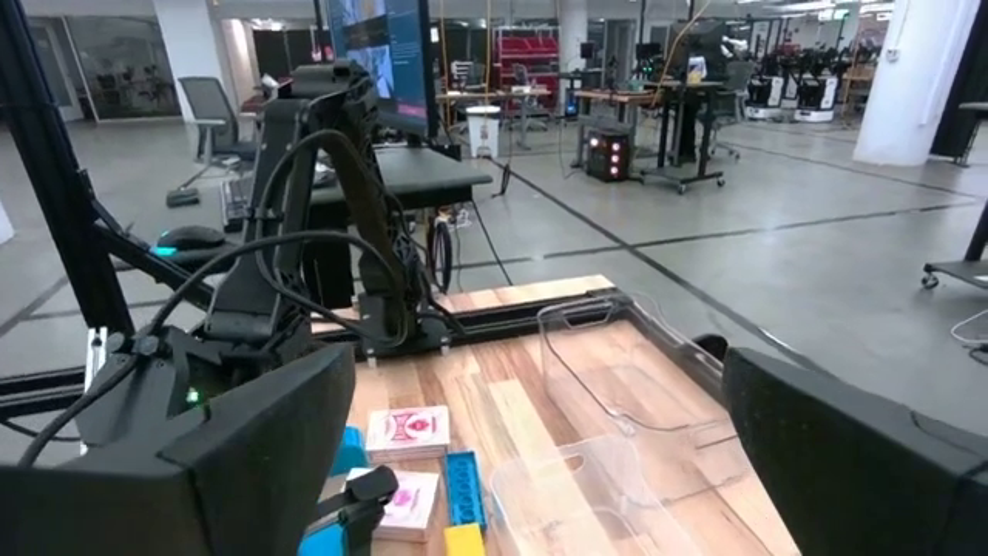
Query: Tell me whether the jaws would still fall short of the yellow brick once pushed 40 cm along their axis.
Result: No
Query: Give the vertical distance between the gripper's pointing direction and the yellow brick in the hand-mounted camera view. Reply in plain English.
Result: 30.1 cm down in the tool frame.
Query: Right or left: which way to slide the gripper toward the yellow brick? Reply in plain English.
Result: I'd say left.
